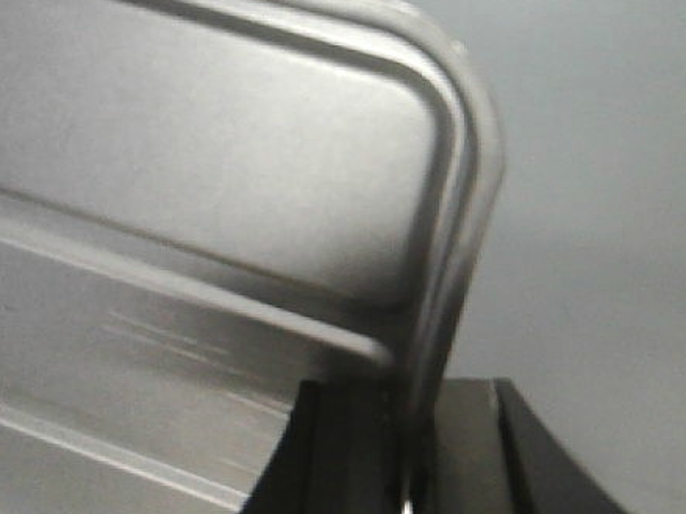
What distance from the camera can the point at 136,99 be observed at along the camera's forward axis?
4.76 inches

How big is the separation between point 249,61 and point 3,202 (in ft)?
0.17

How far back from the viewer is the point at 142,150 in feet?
0.40

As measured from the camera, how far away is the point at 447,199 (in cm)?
11.2

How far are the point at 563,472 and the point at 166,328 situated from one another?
0.230 feet

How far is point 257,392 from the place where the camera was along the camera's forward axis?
0.13 metres

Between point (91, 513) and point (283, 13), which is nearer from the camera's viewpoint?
point (283, 13)

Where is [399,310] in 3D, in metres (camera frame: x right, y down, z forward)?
(0.009, 0.008, 0.118)

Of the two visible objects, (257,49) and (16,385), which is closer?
(257,49)

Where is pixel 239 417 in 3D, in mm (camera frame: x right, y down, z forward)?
(-17, 27, 134)

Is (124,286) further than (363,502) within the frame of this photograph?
Yes

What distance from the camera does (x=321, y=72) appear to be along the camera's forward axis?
112 millimetres

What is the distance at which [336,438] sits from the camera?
3.92 inches

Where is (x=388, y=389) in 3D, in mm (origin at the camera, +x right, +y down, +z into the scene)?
(7, 19, 113)

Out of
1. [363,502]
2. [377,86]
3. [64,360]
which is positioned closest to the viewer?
[363,502]

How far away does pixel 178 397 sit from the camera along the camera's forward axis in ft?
0.45

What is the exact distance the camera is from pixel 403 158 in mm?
112

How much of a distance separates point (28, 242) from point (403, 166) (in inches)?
2.59

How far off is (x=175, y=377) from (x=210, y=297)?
0.059 feet

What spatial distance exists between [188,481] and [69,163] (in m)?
0.06

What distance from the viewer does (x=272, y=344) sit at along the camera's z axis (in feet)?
0.41

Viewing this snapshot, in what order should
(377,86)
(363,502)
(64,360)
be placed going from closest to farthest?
(363,502) < (377,86) < (64,360)

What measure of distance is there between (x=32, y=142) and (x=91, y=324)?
32 millimetres
